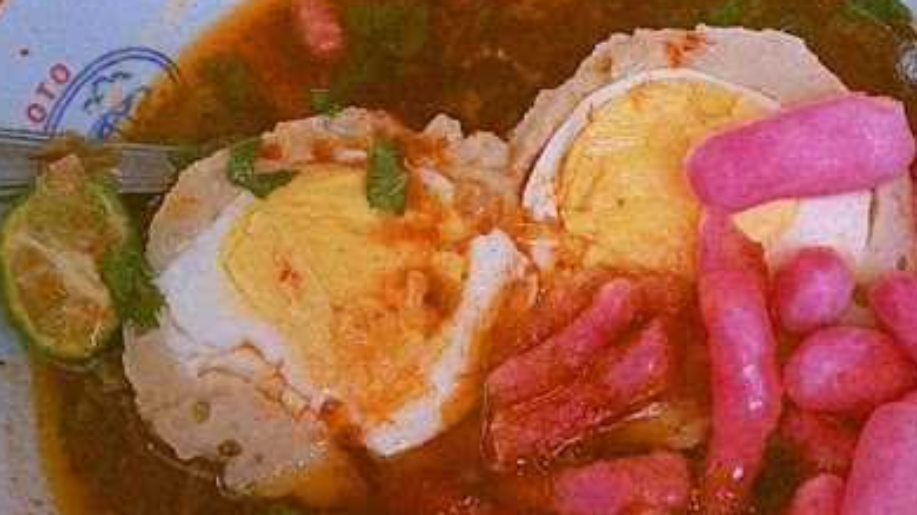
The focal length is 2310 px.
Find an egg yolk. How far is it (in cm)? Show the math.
Location: (351, 283)
Edge pixels: (269, 196), (426, 379)
Apparent size = √((426 − 269)² + (379 − 196)²) = 241 px
True size ≈ 4.0 cm
Distance = focal length × true size ÷ apparent size = 2310 × 4.0 ÷ 241 = 38.3 cm
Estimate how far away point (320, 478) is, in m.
0.375
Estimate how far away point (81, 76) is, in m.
0.397
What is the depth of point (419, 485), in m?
0.375
